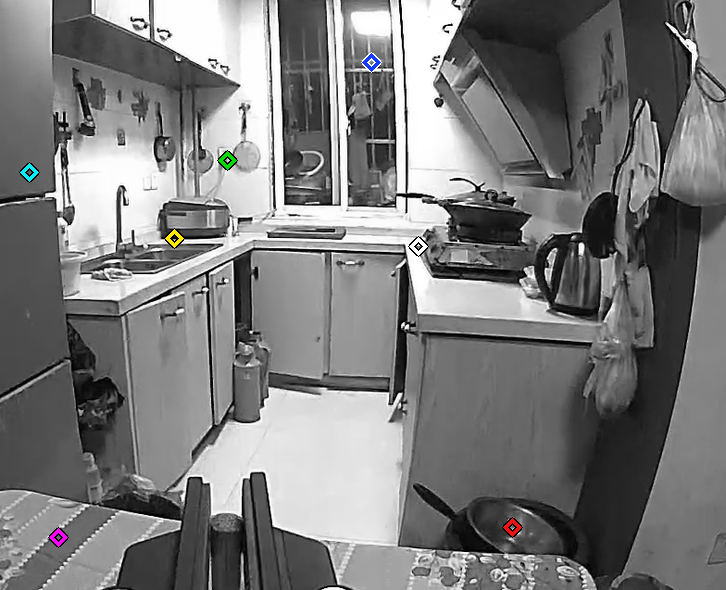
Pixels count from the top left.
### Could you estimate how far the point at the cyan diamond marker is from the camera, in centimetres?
approx. 90 centimeters

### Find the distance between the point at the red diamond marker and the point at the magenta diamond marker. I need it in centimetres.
approx. 115 centimeters

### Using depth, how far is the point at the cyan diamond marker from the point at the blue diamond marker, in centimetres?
approx. 262 centimeters

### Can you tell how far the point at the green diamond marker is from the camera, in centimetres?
approx. 317 centimeters

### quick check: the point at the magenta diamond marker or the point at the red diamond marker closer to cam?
the point at the magenta diamond marker

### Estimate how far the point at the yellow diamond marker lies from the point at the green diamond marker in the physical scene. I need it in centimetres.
approx. 61 centimeters

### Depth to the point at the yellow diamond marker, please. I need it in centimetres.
approx. 285 centimeters

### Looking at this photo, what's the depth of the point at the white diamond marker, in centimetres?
approx. 257 centimeters

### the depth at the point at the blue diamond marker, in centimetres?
approx. 317 centimeters

